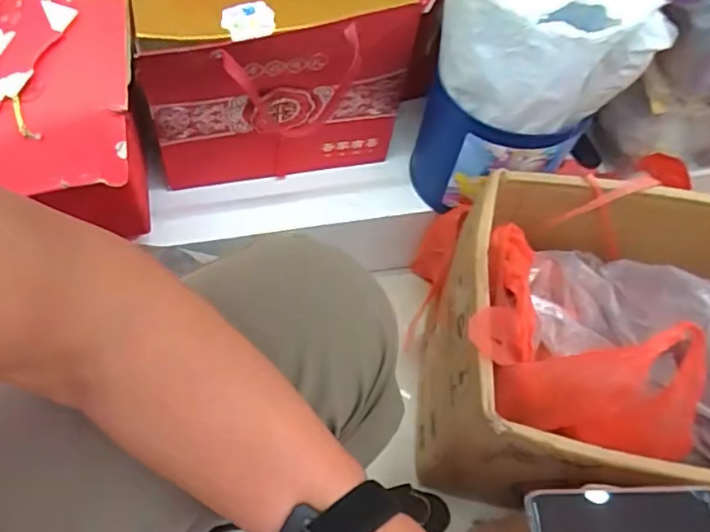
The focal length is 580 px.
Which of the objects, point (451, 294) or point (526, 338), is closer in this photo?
point (526, 338)

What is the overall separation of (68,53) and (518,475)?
625 mm

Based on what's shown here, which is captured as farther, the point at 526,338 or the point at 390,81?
the point at 390,81

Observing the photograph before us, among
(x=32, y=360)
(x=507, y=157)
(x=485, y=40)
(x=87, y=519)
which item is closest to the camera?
(x=32, y=360)

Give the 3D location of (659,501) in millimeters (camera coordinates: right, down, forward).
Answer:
(362, 290, 724)

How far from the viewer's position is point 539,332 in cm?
60.8

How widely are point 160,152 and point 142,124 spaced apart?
0.191 ft

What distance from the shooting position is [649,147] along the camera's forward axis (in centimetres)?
87.2

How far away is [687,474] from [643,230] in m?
0.319

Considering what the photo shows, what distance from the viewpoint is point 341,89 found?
2.375 ft

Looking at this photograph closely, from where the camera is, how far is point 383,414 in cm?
57.4

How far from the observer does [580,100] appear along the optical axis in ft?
2.172

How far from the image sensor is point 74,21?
0.552 metres

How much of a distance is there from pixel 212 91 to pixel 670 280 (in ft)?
1.700

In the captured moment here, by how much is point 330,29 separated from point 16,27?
320 millimetres

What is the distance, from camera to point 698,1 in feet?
2.206

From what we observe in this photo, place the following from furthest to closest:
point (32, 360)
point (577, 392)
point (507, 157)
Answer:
point (507, 157) > point (577, 392) > point (32, 360)

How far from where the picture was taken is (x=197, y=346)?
11.04 inches

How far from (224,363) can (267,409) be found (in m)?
0.033

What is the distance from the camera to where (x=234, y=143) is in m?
0.772

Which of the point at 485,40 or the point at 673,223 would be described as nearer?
the point at 485,40

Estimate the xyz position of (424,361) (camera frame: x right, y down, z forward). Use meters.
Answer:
(0.094, 0.142, 0.840)

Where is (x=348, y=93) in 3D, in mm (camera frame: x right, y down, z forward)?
(-14, -208, 737)
